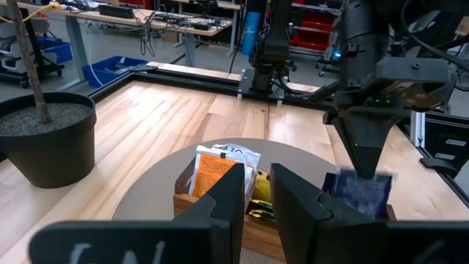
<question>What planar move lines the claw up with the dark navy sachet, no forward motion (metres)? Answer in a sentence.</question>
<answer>To aim the arm at the dark navy sachet, jog it 0.130 m to the right and 0.095 m down.</answer>
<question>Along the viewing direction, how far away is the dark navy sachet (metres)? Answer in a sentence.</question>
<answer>Measured from the camera, the dark navy sachet is 0.261 m away.</answer>
